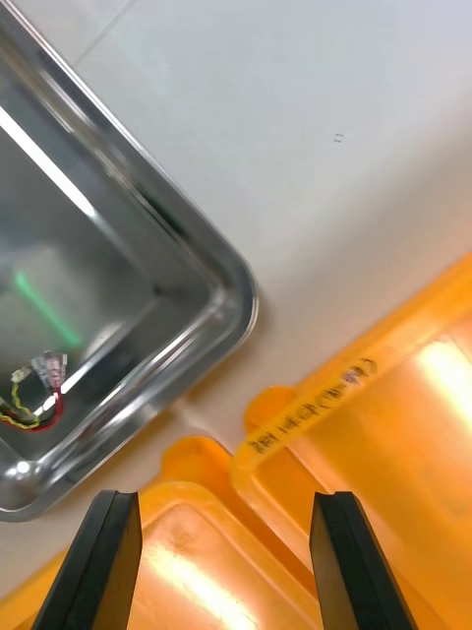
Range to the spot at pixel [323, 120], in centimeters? 23.4 cm.
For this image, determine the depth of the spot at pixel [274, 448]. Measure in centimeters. 20.5 cm.
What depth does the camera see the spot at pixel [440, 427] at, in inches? 10.4 in.
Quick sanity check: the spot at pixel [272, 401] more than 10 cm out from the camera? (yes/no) Yes.
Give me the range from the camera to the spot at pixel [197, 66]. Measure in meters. 0.232 m.
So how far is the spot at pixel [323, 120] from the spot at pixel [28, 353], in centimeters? 25.2 cm.
